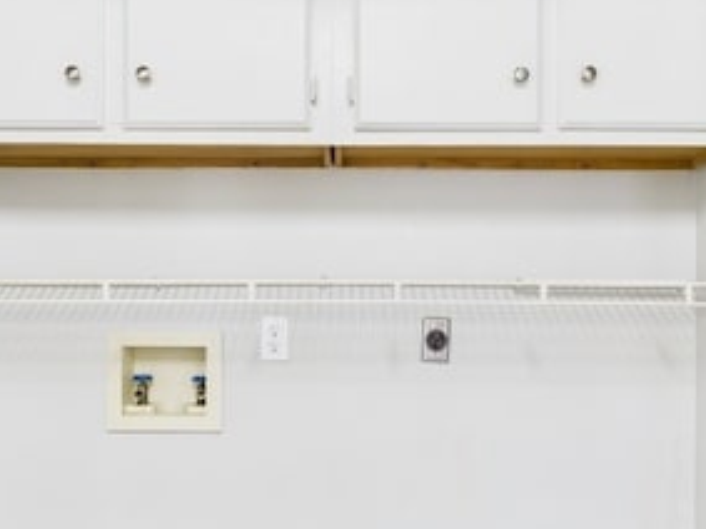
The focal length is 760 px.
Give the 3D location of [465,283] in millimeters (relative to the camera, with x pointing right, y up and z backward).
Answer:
(246, -43, -1680)

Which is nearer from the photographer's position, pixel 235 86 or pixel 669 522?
pixel 235 86

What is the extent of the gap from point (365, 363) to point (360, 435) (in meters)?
0.18

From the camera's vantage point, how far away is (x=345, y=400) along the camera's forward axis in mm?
1901

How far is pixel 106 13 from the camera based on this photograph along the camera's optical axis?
1.57 meters

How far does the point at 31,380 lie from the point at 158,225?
0.50m

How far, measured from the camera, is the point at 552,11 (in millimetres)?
1587

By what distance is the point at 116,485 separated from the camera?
1.88m

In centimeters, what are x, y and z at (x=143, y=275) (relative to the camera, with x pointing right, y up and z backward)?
(-53, -3, -189)

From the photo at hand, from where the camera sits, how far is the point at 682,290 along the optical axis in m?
1.91

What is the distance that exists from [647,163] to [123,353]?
1.38 m

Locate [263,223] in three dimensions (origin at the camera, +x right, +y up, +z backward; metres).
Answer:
(-0.23, 0.10, -1.89)

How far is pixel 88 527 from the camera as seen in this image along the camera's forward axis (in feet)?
6.15

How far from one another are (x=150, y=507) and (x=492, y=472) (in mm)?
863

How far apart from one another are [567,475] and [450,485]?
11.6 inches

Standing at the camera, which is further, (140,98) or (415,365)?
(415,365)

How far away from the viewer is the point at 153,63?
158 centimetres

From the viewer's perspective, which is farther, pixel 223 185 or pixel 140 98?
pixel 223 185

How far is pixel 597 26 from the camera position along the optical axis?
5.23 ft

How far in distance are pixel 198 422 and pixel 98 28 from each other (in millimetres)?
950

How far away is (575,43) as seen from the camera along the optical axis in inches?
62.8
